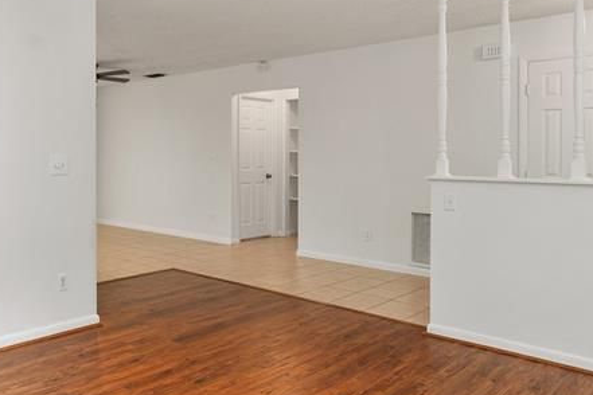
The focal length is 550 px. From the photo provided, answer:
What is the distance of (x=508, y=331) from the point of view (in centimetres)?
408

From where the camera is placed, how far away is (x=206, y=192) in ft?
25.8

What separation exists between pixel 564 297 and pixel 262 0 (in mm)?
2890

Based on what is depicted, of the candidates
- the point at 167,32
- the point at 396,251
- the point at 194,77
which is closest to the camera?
the point at 167,32

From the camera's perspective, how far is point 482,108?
585 cm

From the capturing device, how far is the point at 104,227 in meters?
8.85

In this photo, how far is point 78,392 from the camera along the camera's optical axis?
9.33 feet

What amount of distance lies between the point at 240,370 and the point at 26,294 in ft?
4.96

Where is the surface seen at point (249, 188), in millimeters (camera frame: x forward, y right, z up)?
(7985, -747, 140)

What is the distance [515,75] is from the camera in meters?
5.60

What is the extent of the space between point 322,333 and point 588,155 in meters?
2.94

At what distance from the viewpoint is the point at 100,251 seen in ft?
22.5

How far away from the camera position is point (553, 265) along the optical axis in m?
3.94

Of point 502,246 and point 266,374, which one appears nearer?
point 266,374

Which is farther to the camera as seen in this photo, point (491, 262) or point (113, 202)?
point (113, 202)

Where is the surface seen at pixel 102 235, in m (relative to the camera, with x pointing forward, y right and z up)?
(8.05, -2.98, -0.59)

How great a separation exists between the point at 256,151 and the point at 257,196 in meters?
0.67

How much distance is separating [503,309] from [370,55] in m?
3.28

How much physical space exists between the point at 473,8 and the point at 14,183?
12.9 ft

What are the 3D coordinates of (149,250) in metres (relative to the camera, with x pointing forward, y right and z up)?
(7.05, -1.96, -0.69)

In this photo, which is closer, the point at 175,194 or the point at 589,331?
the point at 589,331

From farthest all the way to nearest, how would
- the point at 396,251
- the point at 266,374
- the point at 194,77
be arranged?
the point at 194,77, the point at 396,251, the point at 266,374

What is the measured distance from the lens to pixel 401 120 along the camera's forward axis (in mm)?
6221
